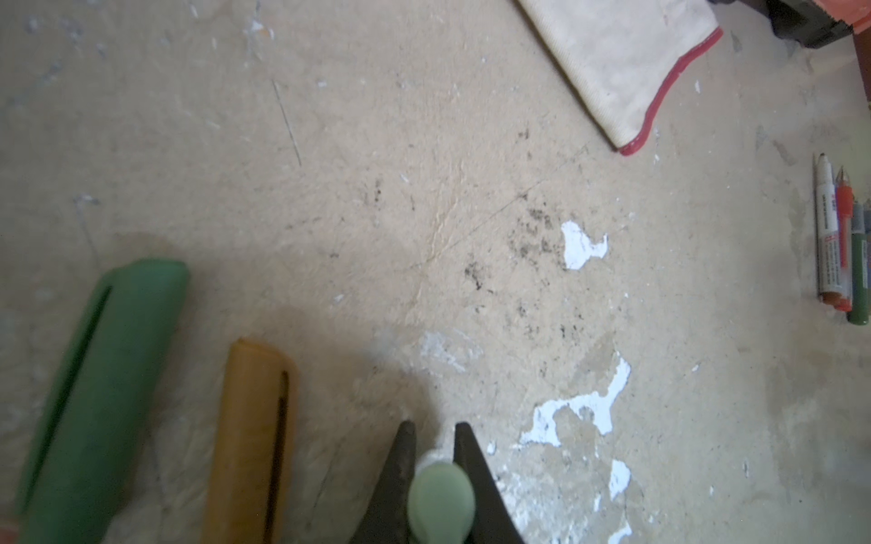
State the lateral offset of the pale green cap at (x=440, y=503) with respect to the gripper tips.

0.1 cm right

Needed: the hand-frame displacement taking the fingertips to the dark green cap at (x=103, y=400).

6.9 cm left, 3.6 cm up, 1.7 cm back

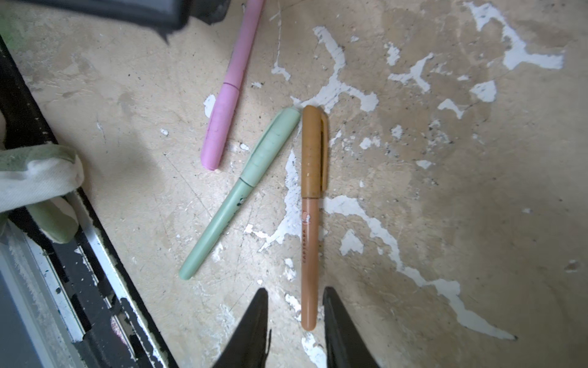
State the lateral offset of the brown pen at (x=310, y=229) with respect to the gripper tips.

1.0 cm right

Needed: the hand-frame displacement taking the fingertips to the pink pen at (x=227, y=98).

4.8 cm left, 7.3 cm up, 9.3 cm forward

